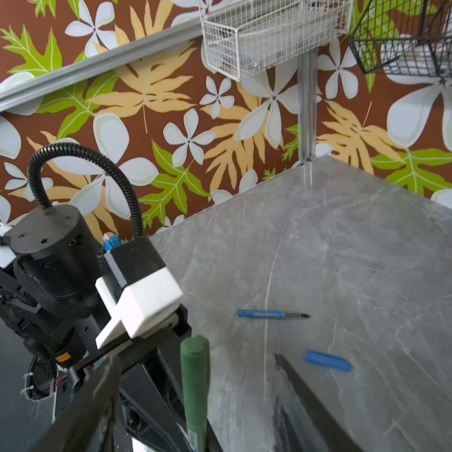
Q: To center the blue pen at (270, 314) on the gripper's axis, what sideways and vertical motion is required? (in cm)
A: Move the gripper 14.3 cm right and 24.4 cm down.
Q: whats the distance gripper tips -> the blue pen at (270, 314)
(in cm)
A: The gap is 38.9 cm.
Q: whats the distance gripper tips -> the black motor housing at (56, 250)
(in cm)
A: The gap is 15.0 cm.
